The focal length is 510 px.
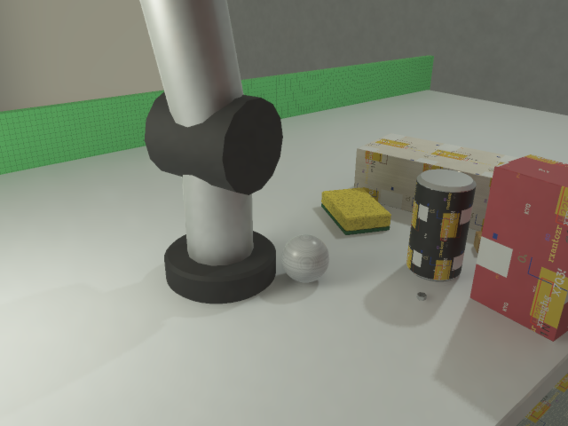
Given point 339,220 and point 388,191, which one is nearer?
point 339,220

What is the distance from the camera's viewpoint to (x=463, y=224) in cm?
57.9

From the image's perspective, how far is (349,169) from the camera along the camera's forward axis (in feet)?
3.196

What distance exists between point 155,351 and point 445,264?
337 mm

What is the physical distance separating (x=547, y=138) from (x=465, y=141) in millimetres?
205

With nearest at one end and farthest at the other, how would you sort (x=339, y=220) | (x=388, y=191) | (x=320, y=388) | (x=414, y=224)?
1. (x=320, y=388)
2. (x=414, y=224)
3. (x=339, y=220)
4. (x=388, y=191)

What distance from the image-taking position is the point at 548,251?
489 millimetres

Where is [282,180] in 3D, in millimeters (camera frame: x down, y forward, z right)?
(-58, 915, -2)

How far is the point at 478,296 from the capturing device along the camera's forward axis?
0.568 meters

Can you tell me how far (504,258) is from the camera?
530 mm

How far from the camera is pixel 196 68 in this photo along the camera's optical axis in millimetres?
468

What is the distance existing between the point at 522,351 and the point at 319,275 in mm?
221

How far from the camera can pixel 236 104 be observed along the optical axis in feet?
1.623

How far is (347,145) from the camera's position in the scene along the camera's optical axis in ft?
3.664

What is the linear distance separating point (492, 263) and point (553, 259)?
67 millimetres

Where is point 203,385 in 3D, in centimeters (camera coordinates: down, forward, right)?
(15.2, 45.1, -7.1)
